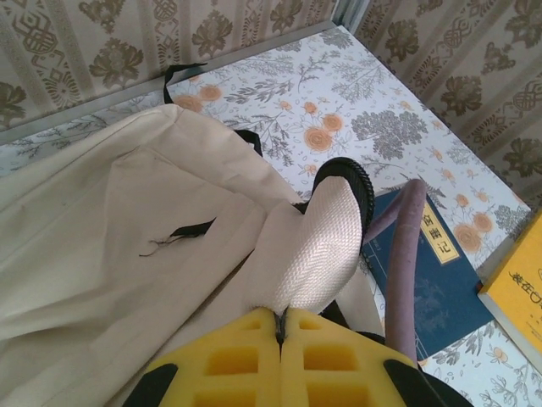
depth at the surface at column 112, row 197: 31 centimeters
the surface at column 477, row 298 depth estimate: 38 centimeters
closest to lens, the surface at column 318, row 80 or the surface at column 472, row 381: the surface at column 472, row 381
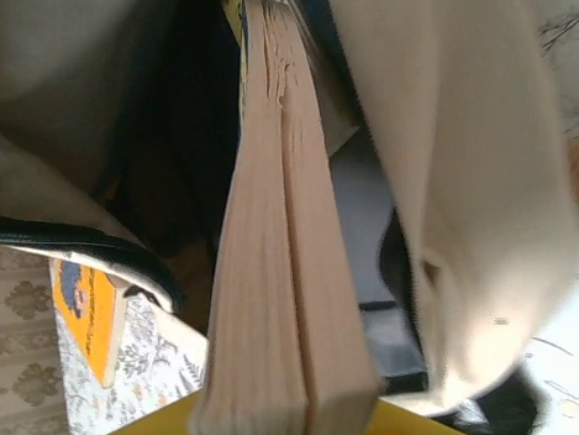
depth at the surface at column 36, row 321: 80 centimeters
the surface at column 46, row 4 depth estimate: 16 centimeters
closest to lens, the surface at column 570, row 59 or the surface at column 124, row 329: the surface at column 570, row 59
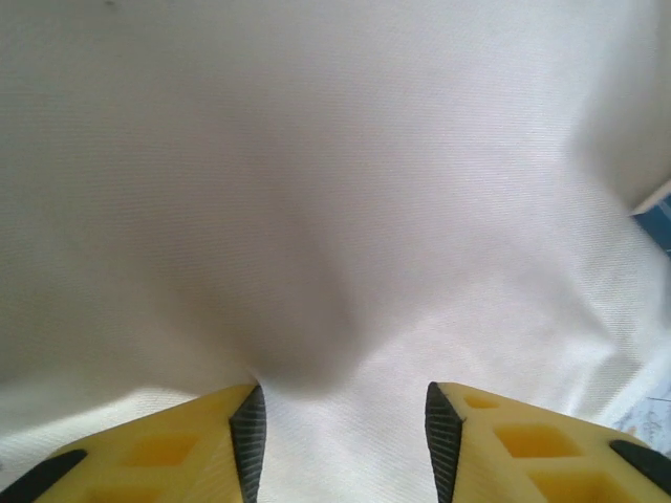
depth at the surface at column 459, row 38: 10 centimeters
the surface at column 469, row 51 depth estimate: 10 centimeters
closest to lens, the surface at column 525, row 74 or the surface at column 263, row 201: the surface at column 263, row 201
